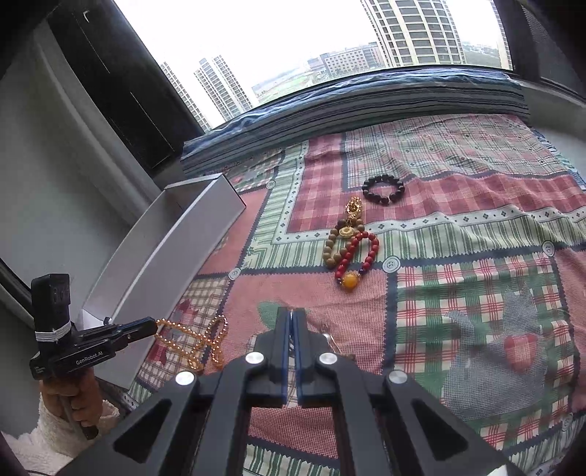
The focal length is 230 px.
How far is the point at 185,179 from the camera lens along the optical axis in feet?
2.847

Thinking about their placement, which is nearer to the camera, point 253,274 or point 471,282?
point 471,282

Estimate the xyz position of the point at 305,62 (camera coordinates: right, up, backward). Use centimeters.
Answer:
(5.1, 62.0, -53.5)

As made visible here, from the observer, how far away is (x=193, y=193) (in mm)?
539

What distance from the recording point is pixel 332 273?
0.295 m

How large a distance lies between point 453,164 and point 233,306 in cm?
45.7

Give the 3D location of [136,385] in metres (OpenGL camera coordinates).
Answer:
(-0.291, -0.252, -0.300)

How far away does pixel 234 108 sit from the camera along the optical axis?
0.725 m

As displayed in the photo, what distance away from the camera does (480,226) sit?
0.726 ft

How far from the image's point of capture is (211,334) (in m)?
0.315

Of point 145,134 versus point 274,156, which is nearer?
point 274,156

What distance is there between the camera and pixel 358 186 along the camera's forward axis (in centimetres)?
38.2

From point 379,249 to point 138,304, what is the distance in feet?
1.324

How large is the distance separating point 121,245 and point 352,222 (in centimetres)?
61.8

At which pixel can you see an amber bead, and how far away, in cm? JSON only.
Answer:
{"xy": [349, 281], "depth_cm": 26.4}

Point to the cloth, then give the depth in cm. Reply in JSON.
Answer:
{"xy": [476, 256], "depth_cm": 20.7}

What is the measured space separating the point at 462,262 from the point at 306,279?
21.1cm

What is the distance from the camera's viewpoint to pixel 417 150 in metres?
0.371

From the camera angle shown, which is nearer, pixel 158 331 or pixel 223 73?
pixel 158 331
